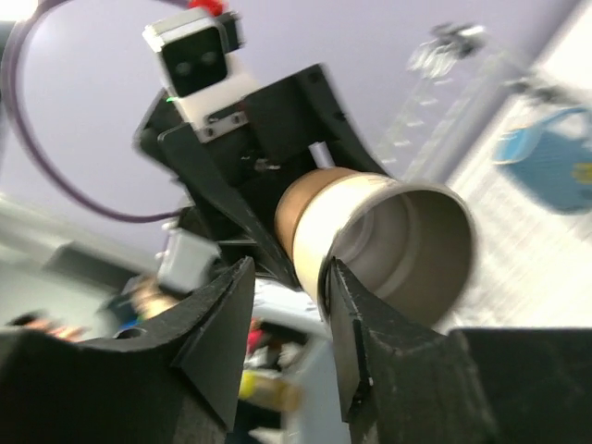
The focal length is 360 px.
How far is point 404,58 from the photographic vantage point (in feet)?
2.273

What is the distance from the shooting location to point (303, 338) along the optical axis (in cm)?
97.8

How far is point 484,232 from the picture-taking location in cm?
61.3

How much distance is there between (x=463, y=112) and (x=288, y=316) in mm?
547

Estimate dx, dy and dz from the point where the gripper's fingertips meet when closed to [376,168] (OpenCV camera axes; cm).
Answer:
(4.9, -4.9, 6.7)

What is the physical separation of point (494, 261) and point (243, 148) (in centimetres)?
47.4

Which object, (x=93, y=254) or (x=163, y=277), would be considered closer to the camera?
(x=163, y=277)

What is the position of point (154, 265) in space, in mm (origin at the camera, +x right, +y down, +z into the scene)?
(-361, 112, 874)

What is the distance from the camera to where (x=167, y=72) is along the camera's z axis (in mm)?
226

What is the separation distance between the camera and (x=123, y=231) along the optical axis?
2.792ft

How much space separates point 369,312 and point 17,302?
338.2 centimetres

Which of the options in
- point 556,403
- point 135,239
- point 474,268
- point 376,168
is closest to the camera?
point 556,403

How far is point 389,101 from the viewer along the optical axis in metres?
0.729

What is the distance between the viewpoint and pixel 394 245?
0.197 meters

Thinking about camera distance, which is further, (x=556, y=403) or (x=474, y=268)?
(x=474, y=268)

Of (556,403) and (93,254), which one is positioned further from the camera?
(93,254)

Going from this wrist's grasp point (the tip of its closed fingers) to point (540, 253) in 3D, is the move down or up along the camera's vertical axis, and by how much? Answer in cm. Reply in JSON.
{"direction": "down", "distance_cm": 2.9}

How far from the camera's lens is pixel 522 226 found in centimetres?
54.4

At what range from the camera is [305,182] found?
18.5 cm

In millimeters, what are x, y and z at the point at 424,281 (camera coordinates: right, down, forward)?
(62, 32, 186)

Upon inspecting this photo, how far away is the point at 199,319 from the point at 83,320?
3227 millimetres

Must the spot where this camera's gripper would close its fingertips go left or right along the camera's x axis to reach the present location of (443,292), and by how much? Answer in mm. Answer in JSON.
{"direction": "right", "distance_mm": 73}

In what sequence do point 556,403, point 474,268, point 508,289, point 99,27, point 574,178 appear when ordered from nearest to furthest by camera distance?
1. point 556,403
2. point 474,268
3. point 574,178
4. point 508,289
5. point 99,27

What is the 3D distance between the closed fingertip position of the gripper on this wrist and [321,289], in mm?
16

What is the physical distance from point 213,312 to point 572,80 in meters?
0.704

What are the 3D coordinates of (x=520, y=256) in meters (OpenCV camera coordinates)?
(0.315, 0.054, 0.523)

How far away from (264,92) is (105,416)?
227mm
